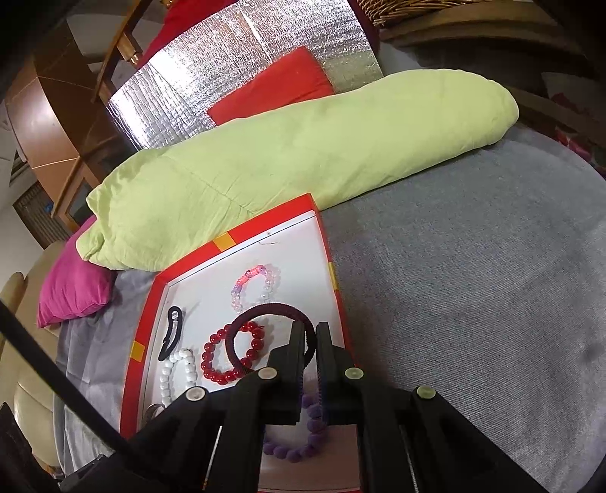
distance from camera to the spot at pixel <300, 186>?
Depth: 25.9 centimeters.
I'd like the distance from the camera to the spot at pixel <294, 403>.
About 7.2 centimeters from the camera.
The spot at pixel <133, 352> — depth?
Depth: 22.1 centimeters.
